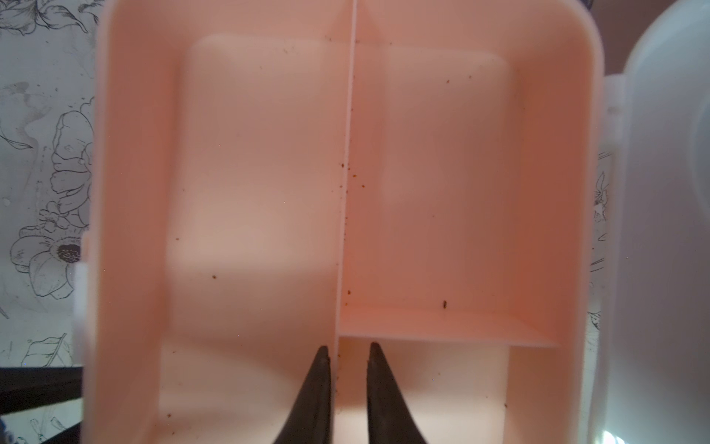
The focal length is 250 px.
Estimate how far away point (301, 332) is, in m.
0.11
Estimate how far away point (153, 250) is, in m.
0.10
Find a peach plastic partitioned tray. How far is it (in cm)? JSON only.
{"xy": [346, 156], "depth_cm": 10.0}
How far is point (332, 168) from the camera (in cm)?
10.2
